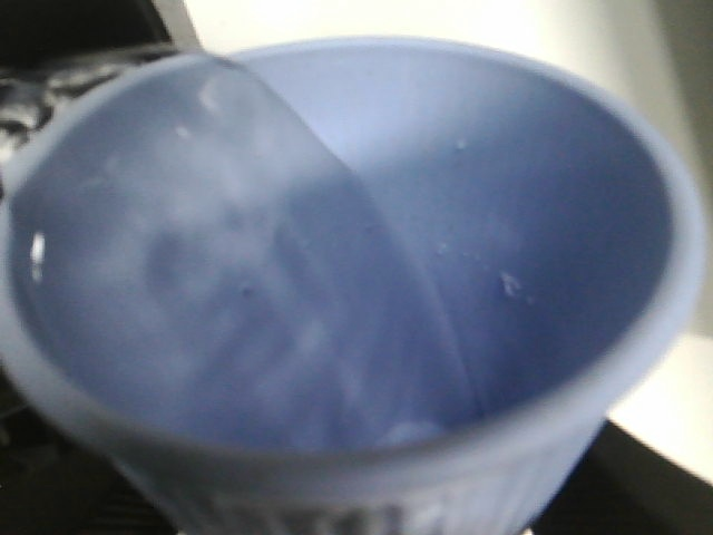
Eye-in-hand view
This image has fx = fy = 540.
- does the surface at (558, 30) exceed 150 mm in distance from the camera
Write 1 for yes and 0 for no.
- 1
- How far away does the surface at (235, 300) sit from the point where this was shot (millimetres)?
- ~122 mm.
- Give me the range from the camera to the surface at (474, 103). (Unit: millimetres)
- ~110 mm.
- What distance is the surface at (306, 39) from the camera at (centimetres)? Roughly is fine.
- ~40 cm.
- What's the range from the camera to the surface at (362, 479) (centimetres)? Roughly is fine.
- ~5 cm.
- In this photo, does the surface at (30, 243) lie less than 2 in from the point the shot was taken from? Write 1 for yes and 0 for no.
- 0
